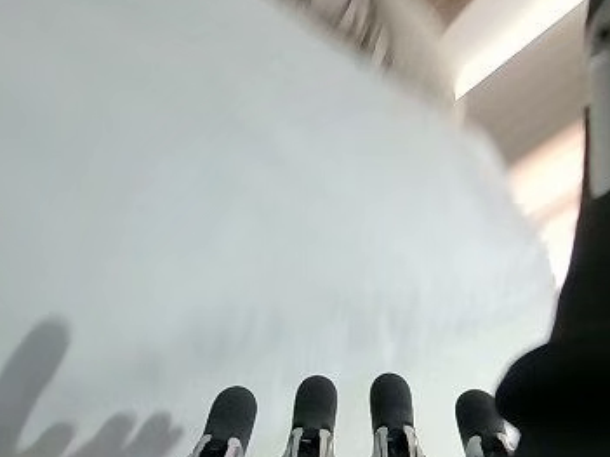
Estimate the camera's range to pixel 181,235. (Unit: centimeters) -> about 34.0 centimeters
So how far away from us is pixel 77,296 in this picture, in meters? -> about 0.278 meters
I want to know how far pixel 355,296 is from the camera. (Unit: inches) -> about 16.3 inches
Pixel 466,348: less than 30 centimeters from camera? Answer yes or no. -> no
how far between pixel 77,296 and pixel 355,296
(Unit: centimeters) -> about 20.6 centimeters
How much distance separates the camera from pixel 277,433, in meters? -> about 0.300 meters
